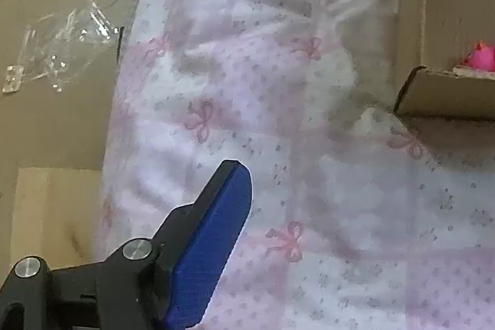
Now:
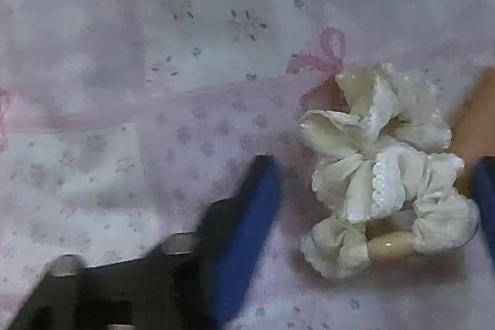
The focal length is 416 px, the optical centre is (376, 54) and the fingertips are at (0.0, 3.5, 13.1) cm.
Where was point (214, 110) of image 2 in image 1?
[455, 261]
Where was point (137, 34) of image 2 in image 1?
[415, 212]
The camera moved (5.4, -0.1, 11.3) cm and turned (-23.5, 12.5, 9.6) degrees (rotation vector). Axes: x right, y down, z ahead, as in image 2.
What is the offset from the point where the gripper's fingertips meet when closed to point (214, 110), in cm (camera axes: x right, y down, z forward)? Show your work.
In image 1: (455, 261)
Lens distortion: too large to triangulate
Estimated depth ≈ 11.7 cm
Right of the camera ≈ -4.8 cm
Down from the camera ≈ 1.7 cm
From the fingertips = (right, down, depth) − fingertips = (-4.8, 1.7, 11.7) − (0.0, 3.5, 13.1) = (-4.8, -1.8, -1.4) cm
Would the fingertips close on that exact spot? no
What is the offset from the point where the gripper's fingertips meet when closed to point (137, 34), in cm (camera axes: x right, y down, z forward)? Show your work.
In image 1: (415, 212)
Lens distortion: too large to triangulate
Estimated depth ≈ 11.4 cm
Right of the camera ≈ -7.4 cm
Down from the camera ≈ -0.6 cm
From the fingertips = (right, down, depth) − fingertips = (-7.4, -0.6, 11.4) − (0.0, 3.5, 13.1) = (-7.4, -4.1, -1.7) cm
Would the fingertips close on that exact spot? no
